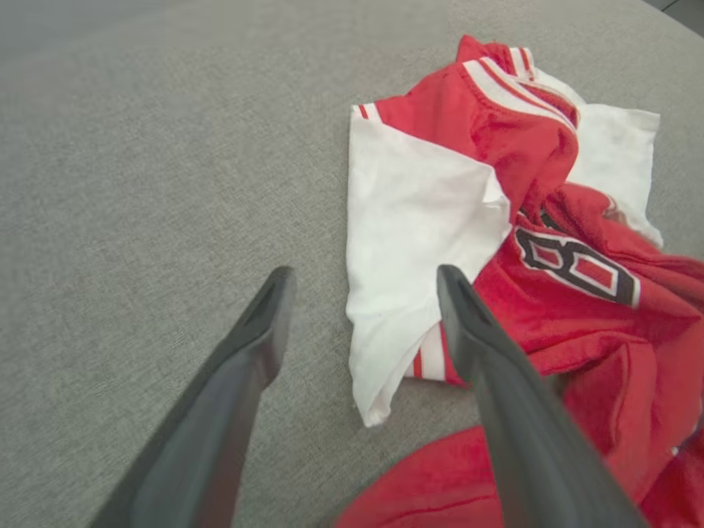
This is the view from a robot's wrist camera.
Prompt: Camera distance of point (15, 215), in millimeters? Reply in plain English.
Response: The depth of point (15, 215) is 173 millimeters.

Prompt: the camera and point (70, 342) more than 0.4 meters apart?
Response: no

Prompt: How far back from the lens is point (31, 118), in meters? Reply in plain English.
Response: Relative to the camera, point (31, 118) sits at a depth of 0.206 meters.

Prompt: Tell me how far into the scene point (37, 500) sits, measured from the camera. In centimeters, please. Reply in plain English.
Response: From the viewpoint of this photo, point (37, 500) is 12.7 centimeters away.

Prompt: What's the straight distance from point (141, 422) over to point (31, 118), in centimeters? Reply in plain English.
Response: Point (141, 422) and point (31, 118) are 19.8 centimeters apart.

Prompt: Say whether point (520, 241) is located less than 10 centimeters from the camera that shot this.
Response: no

